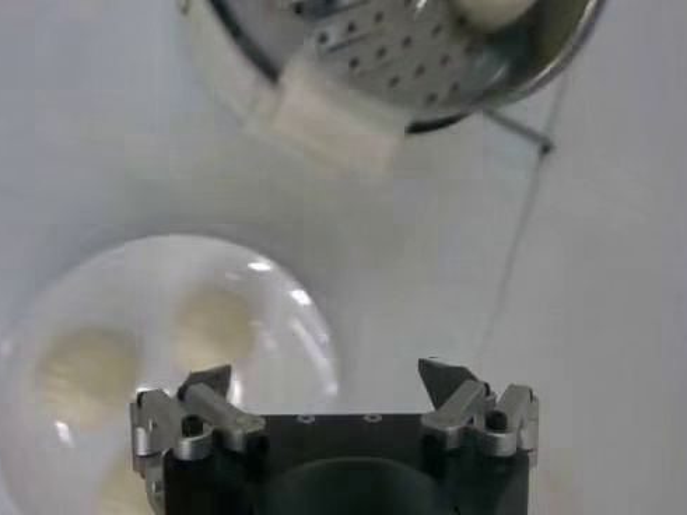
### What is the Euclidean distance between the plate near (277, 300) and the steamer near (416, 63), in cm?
approx. 24.1 cm

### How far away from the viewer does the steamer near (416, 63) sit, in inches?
approx. 14.0 in

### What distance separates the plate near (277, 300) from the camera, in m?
approx. 0.448 m

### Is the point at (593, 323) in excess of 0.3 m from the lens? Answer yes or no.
yes

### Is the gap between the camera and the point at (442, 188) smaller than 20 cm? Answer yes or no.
no

